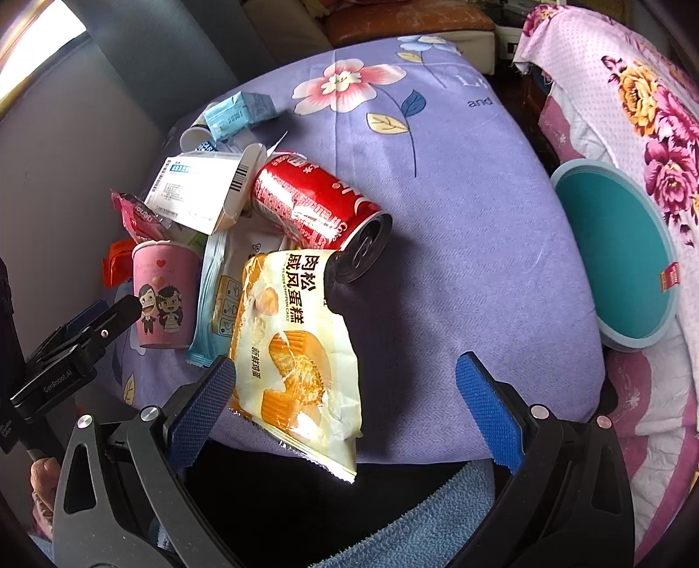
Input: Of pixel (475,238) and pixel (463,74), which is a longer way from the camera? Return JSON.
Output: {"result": "pixel (463,74)"}
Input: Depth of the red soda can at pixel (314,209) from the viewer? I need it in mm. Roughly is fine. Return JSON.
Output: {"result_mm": 152}
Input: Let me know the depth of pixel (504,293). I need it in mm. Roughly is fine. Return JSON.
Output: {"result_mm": 154}
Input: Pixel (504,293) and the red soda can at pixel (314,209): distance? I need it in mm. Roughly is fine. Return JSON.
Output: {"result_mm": 132}
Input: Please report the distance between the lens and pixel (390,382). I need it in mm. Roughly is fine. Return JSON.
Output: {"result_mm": 158}
